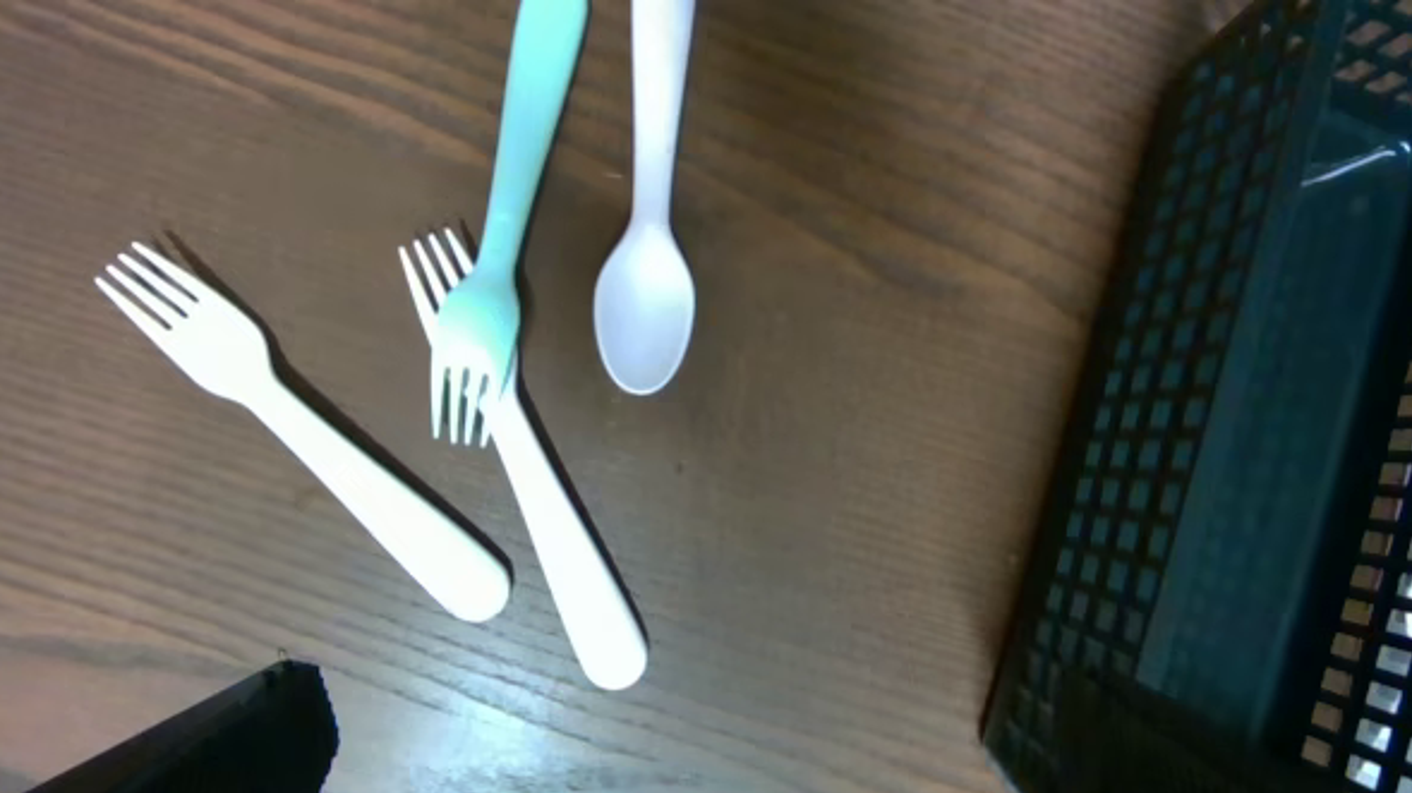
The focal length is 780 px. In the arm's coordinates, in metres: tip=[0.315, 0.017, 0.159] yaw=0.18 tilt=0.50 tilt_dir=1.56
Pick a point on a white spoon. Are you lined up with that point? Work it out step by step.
White spoon: pixel (643, 298)
Where the gripper would land: (630, 547)
Error right in the image ≈ 0.003 m
Error up in the image ≈ 0.084 m
Image right, in the arm's axes = (cos(yaw), sin(yaw)) = (cos(0.18), sin(0.18)) = (0.984, 0.179)
Image up, in the arm's axes = (-sin(yaw), cos(yaw)) = (-0.179, 0.984)
Move = error right × image right + error up × image up = 0.003 × (0.984, 0.179) + 0.084 × (-0.179, 0.984) = (-0.012, 0.083) m
New position = tip + move = (0.315, 0.017) + (-0.012, 0.083) = (0.303, 0.100) m
Length of the move = √((-0.012)² + 0.083²) = 0.084 m
Lined up (within 0.02 m)? 0.084 ≥ 0.02, so no
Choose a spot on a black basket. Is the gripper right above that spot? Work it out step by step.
Black basket: pixel (1235, 576)
Where the gripper would land: (630, 547)
Error right in the image ≈ 0.219 m
Error up in the image ≈ -0.010 m
Image right, in the arm's axes = (cos(yaw), sin(yaw)) = (cos(0.18), sin(0.18)) = (0.984, 0.179)
Image up, in the arm's axes = (-sin(yaw), cos(yaw)) = (-0.179, 0.984)
Move = error right × image right + error up × image up = 0.219 × (0.984, 0.179) + (-0.010) × (-0.179, 0.984) = (0.217, 0.029) m
New position = tip + move = (0.315, 0.017) + (0.217, 0.029) = (0.532, 0.046) m
Length of the move = √(0.217² + 0.029²) = 0.219 m
Lined up (within 0.02 m)? 0.219 ≥ 0.02, so no
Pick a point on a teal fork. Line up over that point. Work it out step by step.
Teal fork: pixel (473, 346)
Where the gripper would land: (630, 547)
Error right in the image ≈ -0.051 m
Error up in the image ≈ 0.066 m
Image right, in the arm's axes = (cos(yaw), sin(yaw)) = (cos(0.18), sin(0.18)) = (0.984, 0.179)
Image up, in the arm's axes = (-sin(yaw), cos(yaw)) = (-0.179, 0.984)
Move = error right × image right + error up × image up = -0.051 × (0.984, 0.179) + 0.066 × (-0.179, 0.984) = (-0.062, 0.056) m
New position = tip + move = (0.315, 0.017) + (-0.062, 0.056) = (0.253, 0.073) m
Length of the move = √((-0.062)² + 0.056²) = 0.084 m
Lined up already (within 0.02 m)? 0.084 ≥ 0.02, so no
